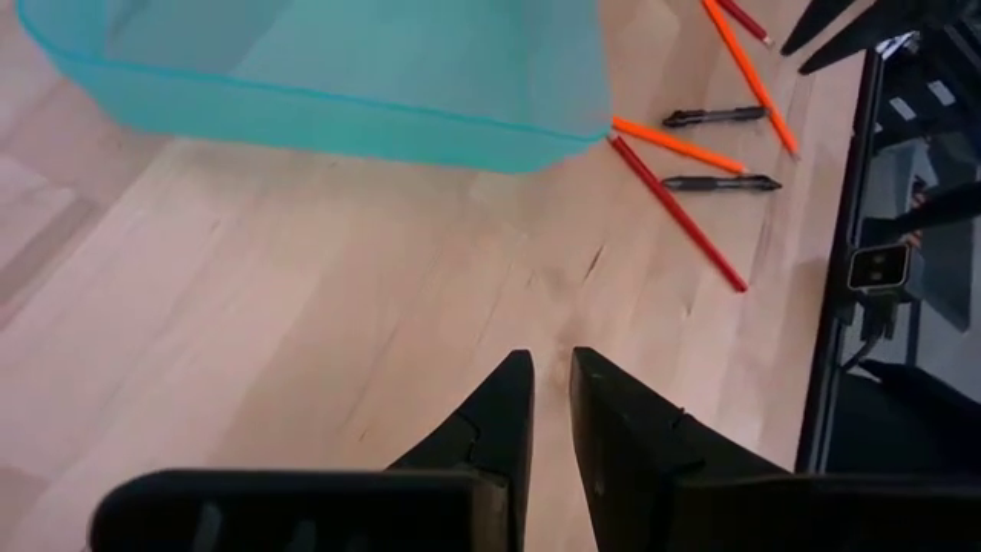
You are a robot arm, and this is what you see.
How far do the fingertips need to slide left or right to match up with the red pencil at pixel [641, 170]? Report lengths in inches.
3.9 in to the right

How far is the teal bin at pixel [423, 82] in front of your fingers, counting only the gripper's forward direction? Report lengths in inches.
approx. 9.4 in

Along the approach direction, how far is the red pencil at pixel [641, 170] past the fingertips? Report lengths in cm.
approx. 28.1 cm

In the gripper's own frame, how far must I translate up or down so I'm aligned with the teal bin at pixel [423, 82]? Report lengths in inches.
2.6 in up

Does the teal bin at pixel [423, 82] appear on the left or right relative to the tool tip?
left

